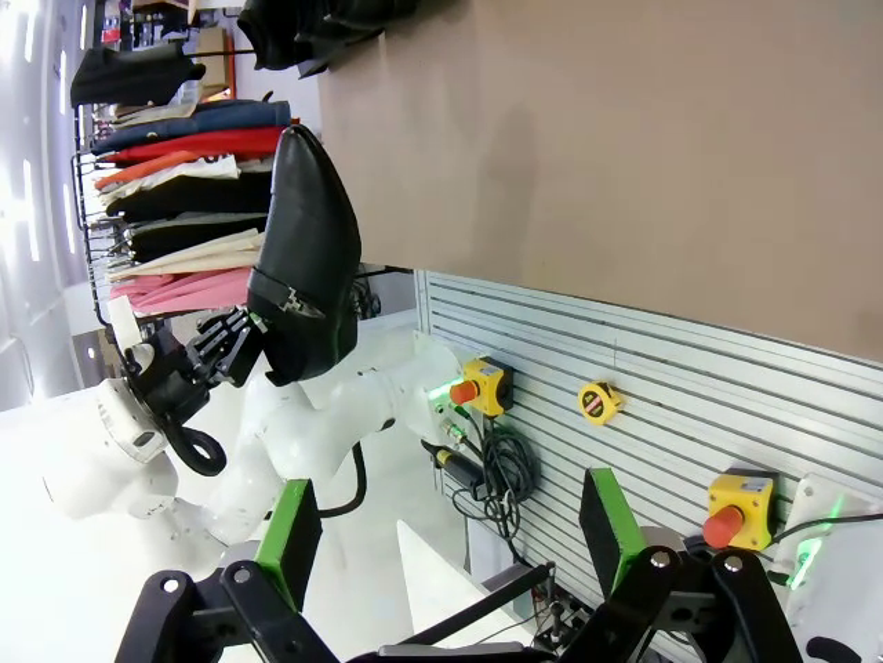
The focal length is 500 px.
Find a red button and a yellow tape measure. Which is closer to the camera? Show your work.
Red button: at (722, 528), depth ≈ 45.1 cm
Yellow tape measure: at (599, 401), depth ≈ 68.1 cm
Depths: 45.1 < 68.1
Closer: red button
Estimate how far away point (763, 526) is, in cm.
44.9
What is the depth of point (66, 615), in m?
1.062
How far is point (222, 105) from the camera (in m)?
1.570
